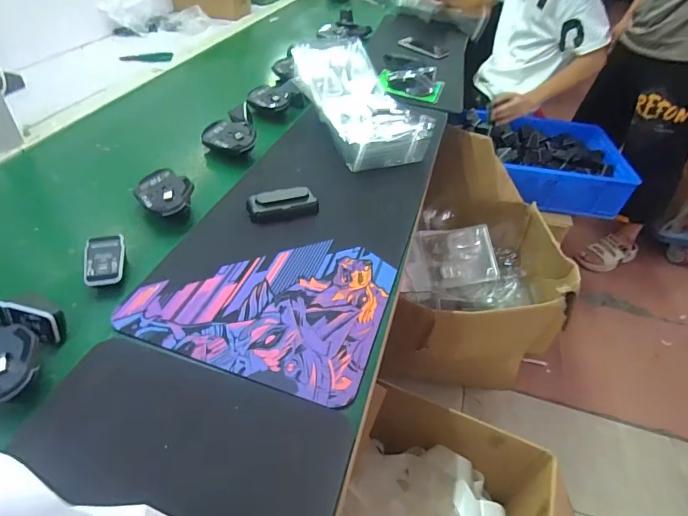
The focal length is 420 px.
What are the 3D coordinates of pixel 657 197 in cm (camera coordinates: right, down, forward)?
(115.1, -22.2, 155.6)

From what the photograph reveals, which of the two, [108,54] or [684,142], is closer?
[108,54]

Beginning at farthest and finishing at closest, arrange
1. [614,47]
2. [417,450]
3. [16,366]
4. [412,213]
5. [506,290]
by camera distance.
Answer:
[614,47]
[506,290]
[417,450]
[412,213]
[16,366]

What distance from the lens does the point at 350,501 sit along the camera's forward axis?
0.807m

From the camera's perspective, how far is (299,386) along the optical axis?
45.8 centimetres

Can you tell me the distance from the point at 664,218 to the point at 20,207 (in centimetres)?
197.0

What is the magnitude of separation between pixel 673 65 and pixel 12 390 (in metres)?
1.835

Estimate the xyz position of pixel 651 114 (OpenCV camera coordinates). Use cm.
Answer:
(101.7, -47.4, 140.5)

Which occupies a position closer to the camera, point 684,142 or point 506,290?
point 506,290

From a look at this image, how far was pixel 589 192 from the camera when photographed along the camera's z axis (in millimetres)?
1204

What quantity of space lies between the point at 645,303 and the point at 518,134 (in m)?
0.818

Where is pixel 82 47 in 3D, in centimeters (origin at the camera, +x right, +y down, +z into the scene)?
(-67.5, -54.2, 109.5)

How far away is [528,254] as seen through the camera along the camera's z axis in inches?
46.03

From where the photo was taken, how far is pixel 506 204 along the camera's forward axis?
3.866 ft

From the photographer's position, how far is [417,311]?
926 millimetres

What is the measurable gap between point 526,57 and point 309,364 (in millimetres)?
1355

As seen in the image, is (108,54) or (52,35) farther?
(108,54)

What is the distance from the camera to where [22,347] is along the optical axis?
1.361 feet

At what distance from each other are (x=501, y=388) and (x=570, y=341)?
1.052 ft

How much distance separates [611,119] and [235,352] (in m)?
1.642

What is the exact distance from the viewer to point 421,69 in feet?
3.592

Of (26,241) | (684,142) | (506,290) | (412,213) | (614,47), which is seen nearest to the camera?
(412,213)

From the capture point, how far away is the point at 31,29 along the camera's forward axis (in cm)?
96.2
